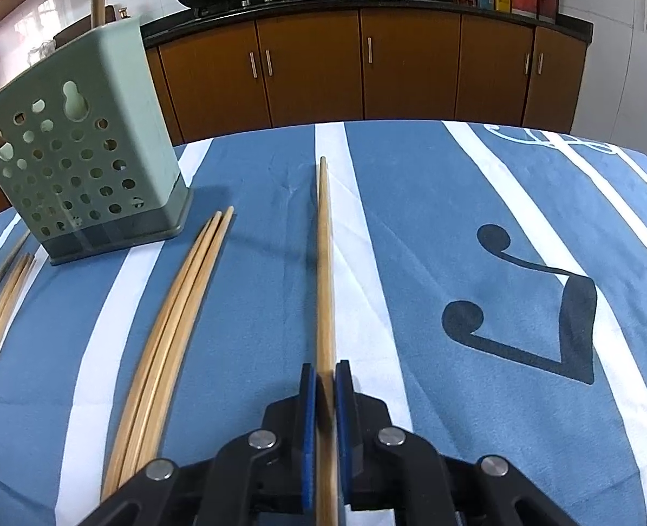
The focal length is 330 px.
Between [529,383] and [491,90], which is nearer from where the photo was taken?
[529,383]

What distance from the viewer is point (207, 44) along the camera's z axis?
3.257 feet

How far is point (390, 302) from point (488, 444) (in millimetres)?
78

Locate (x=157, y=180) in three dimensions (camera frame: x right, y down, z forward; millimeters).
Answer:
(-101, -52, 182)

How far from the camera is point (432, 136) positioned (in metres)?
0.285

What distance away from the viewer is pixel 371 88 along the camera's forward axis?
3.947 ft

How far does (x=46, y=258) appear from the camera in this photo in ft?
0.698

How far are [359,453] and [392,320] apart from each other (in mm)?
84

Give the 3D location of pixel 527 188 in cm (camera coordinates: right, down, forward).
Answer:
(15.9, -6.2, 22.2)

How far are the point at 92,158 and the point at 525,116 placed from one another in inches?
67.91

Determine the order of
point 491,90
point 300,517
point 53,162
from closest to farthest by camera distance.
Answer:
point 300,517, point 53,162, point 491,90

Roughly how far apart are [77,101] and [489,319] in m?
0.240

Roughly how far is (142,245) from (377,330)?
16.5 cm

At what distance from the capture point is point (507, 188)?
22.2 centimetres

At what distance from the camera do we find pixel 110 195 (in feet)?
0.576

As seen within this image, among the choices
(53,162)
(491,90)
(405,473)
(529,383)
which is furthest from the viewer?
(491,90)

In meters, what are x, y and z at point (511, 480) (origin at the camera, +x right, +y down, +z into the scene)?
(0.040, 0.045, 0.051)

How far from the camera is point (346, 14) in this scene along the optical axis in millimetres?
979

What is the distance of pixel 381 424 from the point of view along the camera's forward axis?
0.264 ft

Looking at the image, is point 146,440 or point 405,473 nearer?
point 405,473

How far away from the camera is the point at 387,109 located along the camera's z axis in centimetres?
127.4

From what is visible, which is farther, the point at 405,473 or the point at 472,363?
the point at 472,363

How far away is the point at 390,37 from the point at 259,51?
49.6 cm
